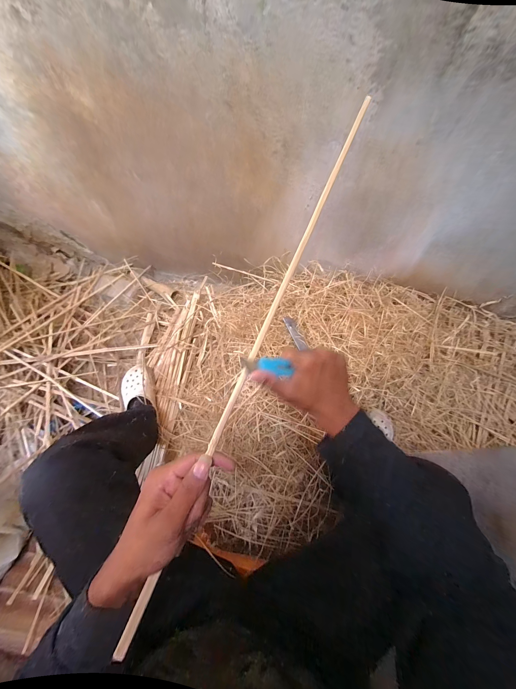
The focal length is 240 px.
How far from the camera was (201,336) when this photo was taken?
90.7cm

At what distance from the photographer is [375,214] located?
0.68 metres

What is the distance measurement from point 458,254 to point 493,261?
0.10m

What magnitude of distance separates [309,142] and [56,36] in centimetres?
56.7

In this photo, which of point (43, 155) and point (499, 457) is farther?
point (43, 155)

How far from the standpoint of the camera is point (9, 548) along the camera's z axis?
25.92 inches

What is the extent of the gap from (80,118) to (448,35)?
0.82 meters

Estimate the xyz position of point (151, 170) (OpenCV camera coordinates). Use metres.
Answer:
(-0.320, -0.522, 0.724)

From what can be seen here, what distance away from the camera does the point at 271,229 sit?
0.77 metres

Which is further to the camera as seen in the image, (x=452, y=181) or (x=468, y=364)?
(x=468, y=364)

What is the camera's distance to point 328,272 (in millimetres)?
873

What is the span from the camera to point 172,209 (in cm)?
83.4

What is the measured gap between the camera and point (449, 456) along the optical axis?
1.483 ft

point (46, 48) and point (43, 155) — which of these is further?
point (43, 155)

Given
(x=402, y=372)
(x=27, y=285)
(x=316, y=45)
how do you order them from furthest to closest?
(x=27, y=285) → (x=402, y=372) → (x=316, y=45)

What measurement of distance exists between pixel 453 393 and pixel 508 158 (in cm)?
61.6

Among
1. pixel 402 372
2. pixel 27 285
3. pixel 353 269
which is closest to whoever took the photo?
pixel 402 372

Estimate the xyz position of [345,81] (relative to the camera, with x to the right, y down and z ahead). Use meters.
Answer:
(0.167, -0.502, 0.462)

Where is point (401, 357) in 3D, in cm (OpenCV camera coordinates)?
(45.3, 4.1, 76.5)

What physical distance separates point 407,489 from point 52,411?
1.00 m

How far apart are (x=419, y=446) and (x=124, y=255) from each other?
137.5 centimetres

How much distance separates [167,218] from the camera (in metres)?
0.88

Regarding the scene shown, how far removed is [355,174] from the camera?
0.61 meters
